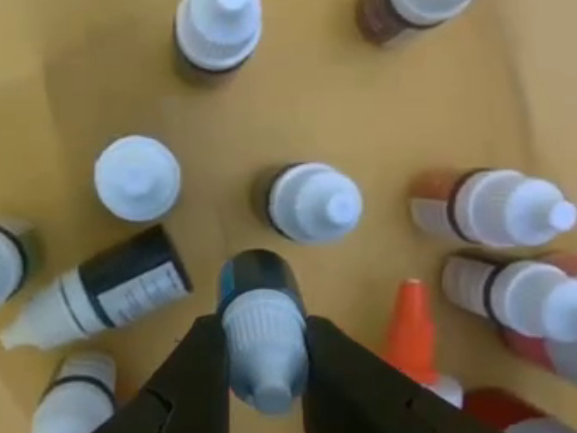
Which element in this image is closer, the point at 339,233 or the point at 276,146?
the point at 339,233

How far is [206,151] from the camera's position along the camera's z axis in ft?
0.488

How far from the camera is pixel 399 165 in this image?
16.2cm

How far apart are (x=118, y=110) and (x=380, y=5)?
6.9 cm

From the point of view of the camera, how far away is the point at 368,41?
6.17 inches

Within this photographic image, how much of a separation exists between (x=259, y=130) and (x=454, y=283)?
0.068 m

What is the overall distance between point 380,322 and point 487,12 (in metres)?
0.091

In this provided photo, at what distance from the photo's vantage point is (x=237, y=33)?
0.106 meters

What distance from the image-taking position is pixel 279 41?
0.152 m

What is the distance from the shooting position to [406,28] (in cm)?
13.7

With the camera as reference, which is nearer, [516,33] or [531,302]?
[531,302]

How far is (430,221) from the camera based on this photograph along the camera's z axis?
0.154m

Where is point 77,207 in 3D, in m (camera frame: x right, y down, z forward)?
(-0.056, -0.002, 0.141)

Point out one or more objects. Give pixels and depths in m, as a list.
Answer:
- blue-capped bottle [261, 324]: 0.097 m

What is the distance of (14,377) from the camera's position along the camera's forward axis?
0.461ft

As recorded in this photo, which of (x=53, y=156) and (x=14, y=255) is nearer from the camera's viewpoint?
(x=14, y=255)

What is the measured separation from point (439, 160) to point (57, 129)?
0.105 metres

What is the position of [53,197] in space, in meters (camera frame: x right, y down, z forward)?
(-0.062, -0.005, 0.140)
